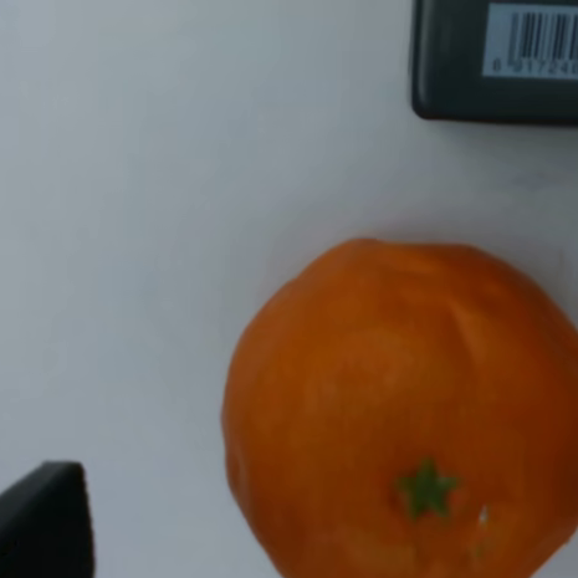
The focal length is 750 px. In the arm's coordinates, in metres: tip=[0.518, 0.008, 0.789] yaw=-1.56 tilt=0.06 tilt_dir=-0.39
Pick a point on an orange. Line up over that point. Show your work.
Orange: at (412, 412)
Where the gripper would land: (362, 461)
Error right in the picture ≈ 0.009 m
Error up in the picture ≈ 0.008 m
Picture right, in the arm's axes = (cos(yaw), sin(yaw)) = (cos(-1.56), sin(-1.56)) = (0.011, -1.000)
Picture up, in the arm's axes = (-sin(yaw), cos(yaw)) = (1.000, 0.011)
Move = error right × picture right + error up × picture up = 0.009 × (0.011, -1.000) + 0.008 × (1.000, 0.011) = (0.008, -0.009) m
Goal = tip + move = (0.518, 0.008) + (0.008, -0.009) = (0.526, -0.001) m
Distance to move = √(0.008² + (-0.009)²) = 0.012 m
Lined up before the move (within 0.02 m)? 0.012 < 0.02, so yes
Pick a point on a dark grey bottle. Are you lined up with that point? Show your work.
Dark grey bottle: at (561, 64)
Where the gripper would land: (362, 461)
Error right in the picture ≈ 0.039 m
Error up in the picture ≈ 0.064 m
Picture right, in the arm's axes = (cos(yaw), sin(yaw)) = (cos(-1.56), sin(-1.56)) = (0.011, -1.000)
Picture up, in the arm's axes = (-sin(yaw), cos(yaw)) = (1.000, 0.011)
Move = error right × picture right + error up × picture up = 0.039 × (0.011, -1.000) + 0.064 × (1.000, 0.011) = (0.064, -0.038) m
Goal = tip + move = (0.518, 0.008) + (0.064, -0.038) = (0.582, -0.030) m
Distance to move = √(0.064² + (-0.038)²) = 0.074 m
Lined up (within 0.02 m)? 0.074 ≥ 0.02, so no
